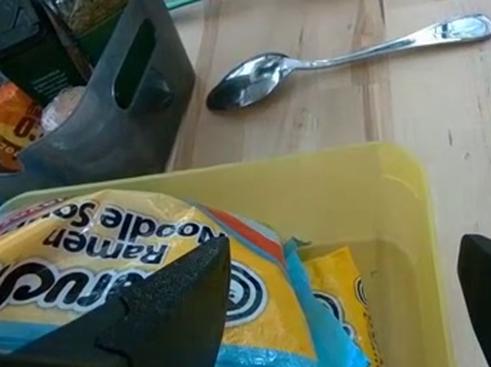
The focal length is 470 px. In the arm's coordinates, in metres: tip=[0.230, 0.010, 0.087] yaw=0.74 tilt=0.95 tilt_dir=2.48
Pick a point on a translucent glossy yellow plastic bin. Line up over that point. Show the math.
Translucent glossy yellow plastic bin: at (394, 218)
Spot straight below the gripper: (389, 351)
Offset right in the image ~ 0.009 m
Offset up in the image ~ 0.051 m
Image right, in the arm's axes = (cos(yaw), sin(yaw)) = (cos(0.74), sin(0.74)) = (0.738, 0.674)
Image up, in the arm's axes = (-sin(yaw), cos(yaw)) = (-0.674, 0.738)
Move = offset right * image right + offset up * image up = 0.009 * (0.738, 0.674) + 0.051 * (-0.674, 0.738) = (-0.028, 0.044) m
New position = tip + move = (0.230, 0.010) + (-0.028, 0.044) = (0.202, 0.054) m
Length of the move = sqrt((-0.028)**2 + 0.044**2) = 0.052 m
Already lined up (within 0.02 m)? 0.052 >= 0.02, so no
